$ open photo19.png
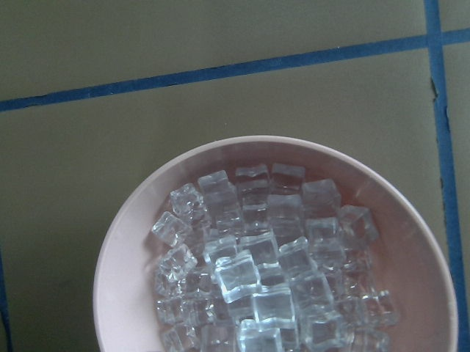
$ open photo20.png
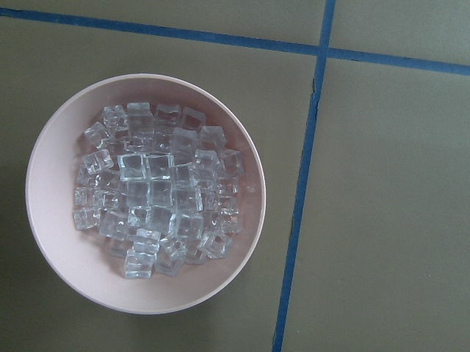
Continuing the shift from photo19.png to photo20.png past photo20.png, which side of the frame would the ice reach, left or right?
left
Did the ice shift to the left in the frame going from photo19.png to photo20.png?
yes
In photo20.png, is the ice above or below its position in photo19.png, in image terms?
above
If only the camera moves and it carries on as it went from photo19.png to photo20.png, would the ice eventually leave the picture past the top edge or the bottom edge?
the top edge
